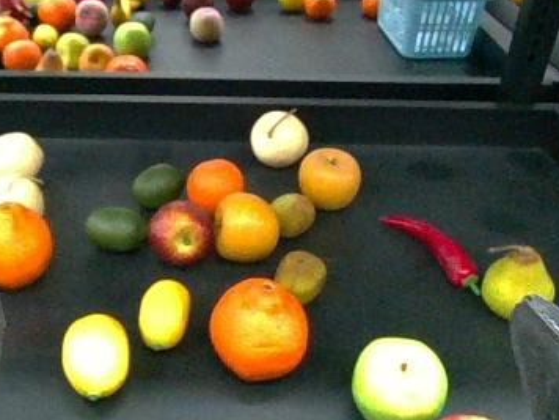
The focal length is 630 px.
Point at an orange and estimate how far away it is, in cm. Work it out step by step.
Pixel: (258, 326)
Endpoints: (223, 293), (296, 367)
Span in pixels = sqrt((296 - 223)^2 + (367 - 293)^2) = 104 px
True span: about 9.9 cm
Depth = focal length * true span / span in pixels = 630 * 9.9 / 104 = 60.0 cm
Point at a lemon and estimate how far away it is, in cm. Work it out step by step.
Pixel: (164, 310)
Endpoints: (164, 280), (164, 348)
Span in pixels = 348 - 280 = 68 px
True span: about 7.1 cm
Depth = focal length * true span / span in pixels = 630 * 7.1 / 68 = 65.8 cm
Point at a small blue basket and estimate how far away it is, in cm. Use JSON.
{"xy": [429, 19], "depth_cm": 140.4}
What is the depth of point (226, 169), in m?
0.859
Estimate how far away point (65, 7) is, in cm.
155.8
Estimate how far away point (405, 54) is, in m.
1.451
